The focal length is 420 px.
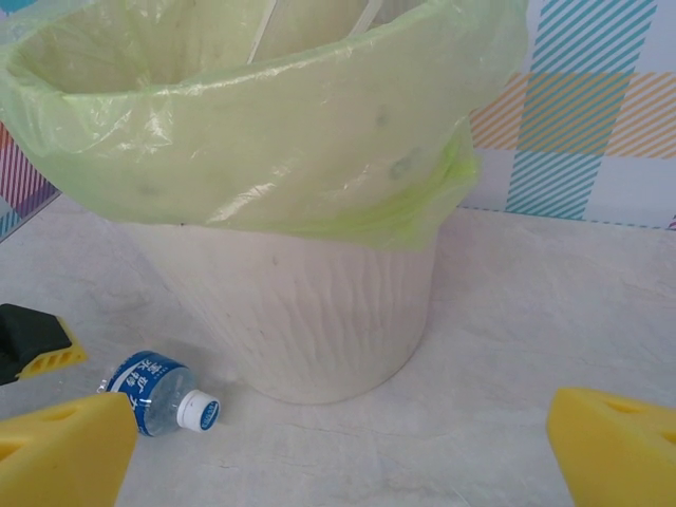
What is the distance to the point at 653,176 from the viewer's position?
1.432 feet

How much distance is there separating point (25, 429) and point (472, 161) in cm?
24.4

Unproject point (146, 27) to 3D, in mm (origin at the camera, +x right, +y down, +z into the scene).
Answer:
(-139, -169, 307)

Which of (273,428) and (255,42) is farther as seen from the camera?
(273,428)

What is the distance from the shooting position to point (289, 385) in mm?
342

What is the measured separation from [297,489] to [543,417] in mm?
207

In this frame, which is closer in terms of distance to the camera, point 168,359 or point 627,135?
point 168,359

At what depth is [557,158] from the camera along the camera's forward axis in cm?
45.7

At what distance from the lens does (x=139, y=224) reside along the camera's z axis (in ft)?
0.66

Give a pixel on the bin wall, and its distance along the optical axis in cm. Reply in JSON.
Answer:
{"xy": [317, 306], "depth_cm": 25.7}

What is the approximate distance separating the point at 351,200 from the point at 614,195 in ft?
1.35

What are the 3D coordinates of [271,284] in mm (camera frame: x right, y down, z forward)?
(-35, 17, 236)

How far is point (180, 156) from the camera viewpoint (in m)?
0.16

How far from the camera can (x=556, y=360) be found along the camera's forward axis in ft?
1.21

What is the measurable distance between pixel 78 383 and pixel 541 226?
53.8 cm

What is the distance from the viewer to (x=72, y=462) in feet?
0.24

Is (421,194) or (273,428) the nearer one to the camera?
(421,194)

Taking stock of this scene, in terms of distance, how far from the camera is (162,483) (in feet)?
1.12
